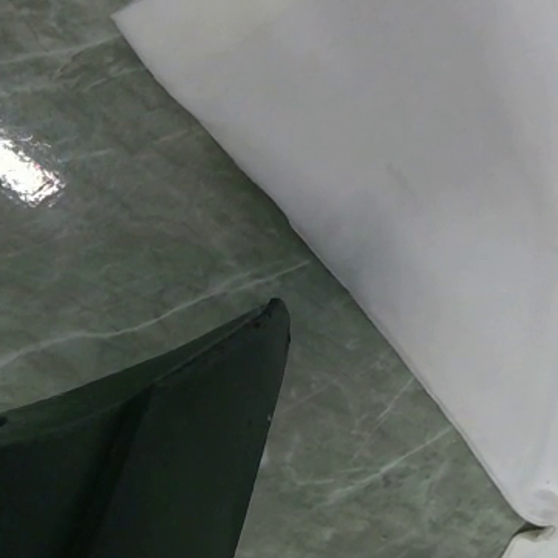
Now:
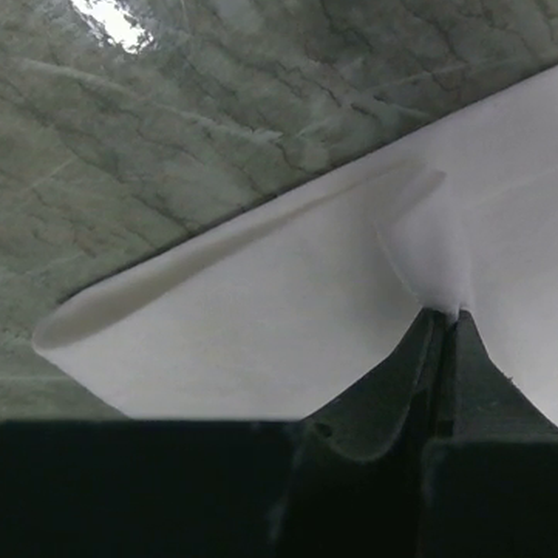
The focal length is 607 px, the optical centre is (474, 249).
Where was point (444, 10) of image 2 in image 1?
out of view
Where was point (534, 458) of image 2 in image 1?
on the gripper
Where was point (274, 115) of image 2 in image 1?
out of view
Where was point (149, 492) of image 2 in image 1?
on the gripper
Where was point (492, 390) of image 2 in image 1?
on the gripper
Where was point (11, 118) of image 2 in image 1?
out of view
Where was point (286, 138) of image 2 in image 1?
out of view
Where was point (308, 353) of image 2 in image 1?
out of view
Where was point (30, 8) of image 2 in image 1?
out of view
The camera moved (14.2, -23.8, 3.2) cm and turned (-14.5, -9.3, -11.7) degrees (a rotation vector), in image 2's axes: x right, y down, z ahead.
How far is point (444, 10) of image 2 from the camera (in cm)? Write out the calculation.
Same point in image 1: out of view, so can't triangulate
Estimated depth ≈ 11.9 cm
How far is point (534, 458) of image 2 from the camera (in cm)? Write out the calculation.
Same point in image 1: it moves with the camera, so can't triangulate
Estimated depth ≈ 3.2 cm
